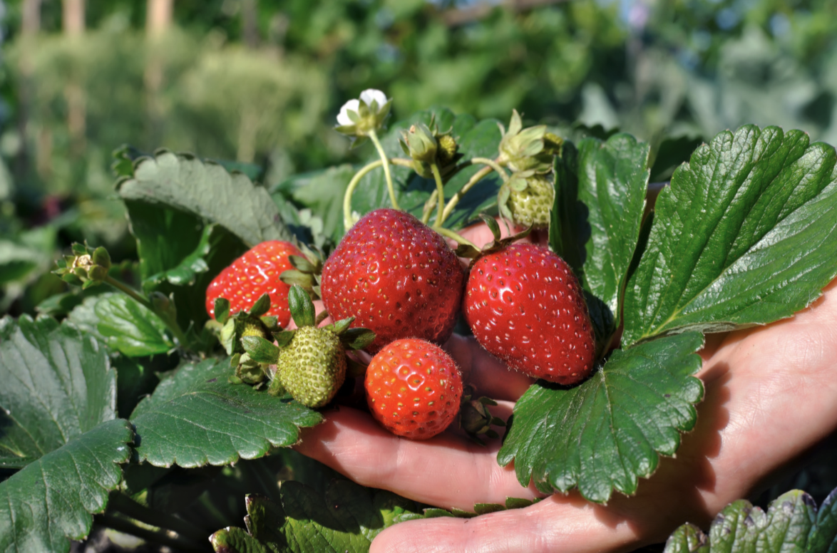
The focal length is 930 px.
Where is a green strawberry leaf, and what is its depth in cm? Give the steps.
Position in the image: (607, 421)
Edges: (515, 471), (700, 367)
Span in pixels = √((700 - 515)² + (471 - 367)²) = 212 px
Physical span ≈ 4.8 cm
Distance = focal length · physical span / span in pixels = 930 · 4.8 / 212 = 21.1 cm
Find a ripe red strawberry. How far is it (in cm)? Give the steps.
Position in the image: (394, 279)
Edges: (336, 249), (458, 313)
Span in pixels = √((458 - 336)² + (313 - 249)²) = 138 px
Physical span ≈ 3.4 cm
Distance = focal length · physical span / span in pixels = 930 · 3.4 / 138 = 22.9 cm
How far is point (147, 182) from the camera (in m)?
0.27
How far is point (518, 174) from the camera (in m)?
0.25
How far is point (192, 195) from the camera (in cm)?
26.9
